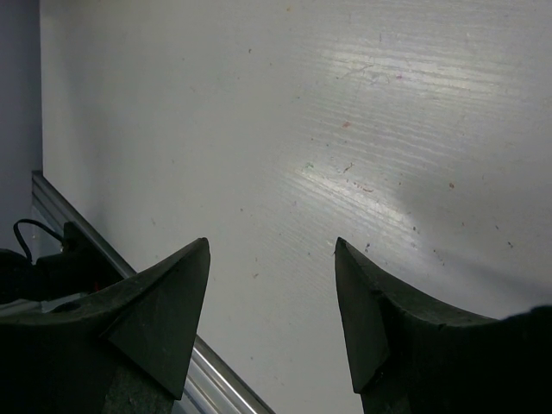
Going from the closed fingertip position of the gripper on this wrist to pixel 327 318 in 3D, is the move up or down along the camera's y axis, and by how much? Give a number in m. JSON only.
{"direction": "down", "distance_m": 0.063}

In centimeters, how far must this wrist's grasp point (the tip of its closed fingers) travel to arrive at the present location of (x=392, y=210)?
8.9

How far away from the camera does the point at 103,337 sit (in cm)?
6.3

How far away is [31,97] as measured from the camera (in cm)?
60.9

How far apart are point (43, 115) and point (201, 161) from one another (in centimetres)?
46.5

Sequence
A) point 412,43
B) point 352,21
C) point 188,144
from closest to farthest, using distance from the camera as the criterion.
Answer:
point 412,43 → point 352,21 → point 188,144

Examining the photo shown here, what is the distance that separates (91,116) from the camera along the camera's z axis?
46.4 cm

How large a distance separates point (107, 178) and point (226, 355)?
0.945ft

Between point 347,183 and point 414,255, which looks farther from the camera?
point 347,183

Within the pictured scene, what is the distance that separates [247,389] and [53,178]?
52.5cm

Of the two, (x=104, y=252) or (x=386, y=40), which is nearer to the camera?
(x=386, y=40)

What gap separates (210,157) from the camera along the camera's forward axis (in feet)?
1.006

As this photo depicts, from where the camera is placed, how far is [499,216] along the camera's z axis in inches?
6.53

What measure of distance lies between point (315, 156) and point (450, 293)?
0.387 ft

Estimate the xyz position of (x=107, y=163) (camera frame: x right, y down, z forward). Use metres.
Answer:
(-0.235, -0.056, 0.449)

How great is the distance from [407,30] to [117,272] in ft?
1.441

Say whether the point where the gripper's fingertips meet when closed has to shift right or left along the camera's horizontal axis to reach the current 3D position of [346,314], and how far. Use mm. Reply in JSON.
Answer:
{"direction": "right", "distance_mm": 28}

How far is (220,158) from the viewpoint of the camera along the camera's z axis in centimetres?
29.8

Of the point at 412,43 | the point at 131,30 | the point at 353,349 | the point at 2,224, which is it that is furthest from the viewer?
the point at 2,224

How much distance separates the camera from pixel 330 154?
224 mm

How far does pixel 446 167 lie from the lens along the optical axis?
0.179 m

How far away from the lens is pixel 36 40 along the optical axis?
0.582m

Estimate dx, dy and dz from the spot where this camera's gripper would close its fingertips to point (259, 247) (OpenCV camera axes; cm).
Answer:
(-1.4, 1.7, 13.0)

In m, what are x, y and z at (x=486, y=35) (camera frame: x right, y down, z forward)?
(0.097, -0.081, 0.160)

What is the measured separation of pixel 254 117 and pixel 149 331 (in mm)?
206

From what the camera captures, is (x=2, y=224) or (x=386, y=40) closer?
(x=386, y=40)

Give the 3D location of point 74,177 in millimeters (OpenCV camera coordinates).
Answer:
(-333, -45, 536)
